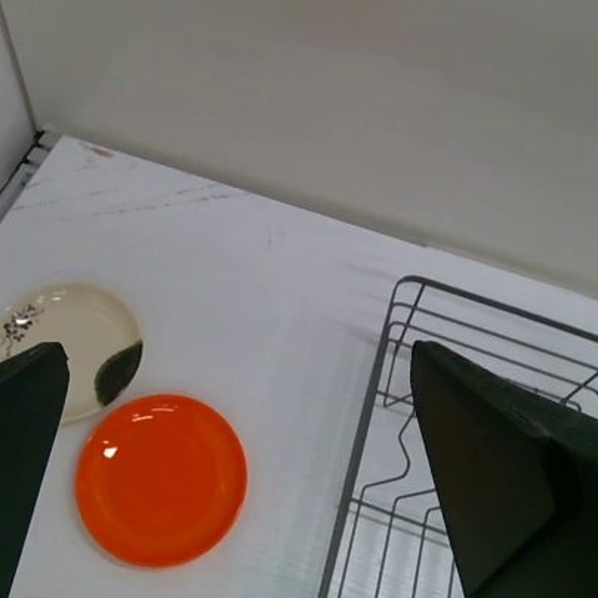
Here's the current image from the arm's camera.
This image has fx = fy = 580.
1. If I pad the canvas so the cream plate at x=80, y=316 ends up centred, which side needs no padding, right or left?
right
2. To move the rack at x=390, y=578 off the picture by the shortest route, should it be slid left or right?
right
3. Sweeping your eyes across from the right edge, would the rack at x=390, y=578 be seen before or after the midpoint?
before
